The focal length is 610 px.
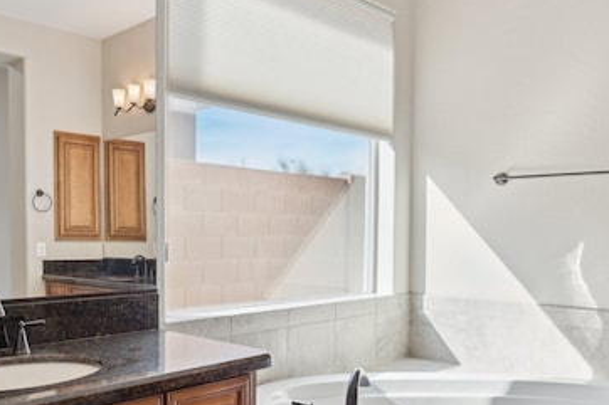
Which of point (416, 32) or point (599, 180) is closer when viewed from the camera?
point (599, 180)

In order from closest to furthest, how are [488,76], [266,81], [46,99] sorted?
[46,99], [266,81], [488,76]

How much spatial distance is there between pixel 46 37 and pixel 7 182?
18.3 inches

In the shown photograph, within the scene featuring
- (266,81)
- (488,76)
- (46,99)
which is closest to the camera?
(46,99)

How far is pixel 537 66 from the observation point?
2.89m

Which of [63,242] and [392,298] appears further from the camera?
[392,298]

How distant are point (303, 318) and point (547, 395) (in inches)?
41.2

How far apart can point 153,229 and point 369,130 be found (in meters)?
1.38

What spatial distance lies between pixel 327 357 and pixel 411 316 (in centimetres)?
68

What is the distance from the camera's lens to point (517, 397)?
2613 mm

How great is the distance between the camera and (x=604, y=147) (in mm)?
2700

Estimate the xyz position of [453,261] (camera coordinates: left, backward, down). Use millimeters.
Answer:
(-736, -3125, 297)

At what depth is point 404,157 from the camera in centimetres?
325

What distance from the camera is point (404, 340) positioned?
323 centimetres

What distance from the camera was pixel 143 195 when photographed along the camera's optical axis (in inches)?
79.1

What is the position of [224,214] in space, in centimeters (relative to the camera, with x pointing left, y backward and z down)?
(37, -276, 5)

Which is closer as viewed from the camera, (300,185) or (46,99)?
(46,99)

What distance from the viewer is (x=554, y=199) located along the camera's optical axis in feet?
9.28

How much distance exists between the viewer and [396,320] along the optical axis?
125 inches

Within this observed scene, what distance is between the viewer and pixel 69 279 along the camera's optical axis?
70.7 inches

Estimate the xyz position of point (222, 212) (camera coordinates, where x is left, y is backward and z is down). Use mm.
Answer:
(377, -2754, 47)

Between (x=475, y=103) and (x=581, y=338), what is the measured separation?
1.18 metres

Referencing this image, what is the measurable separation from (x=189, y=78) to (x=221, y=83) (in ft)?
0.54
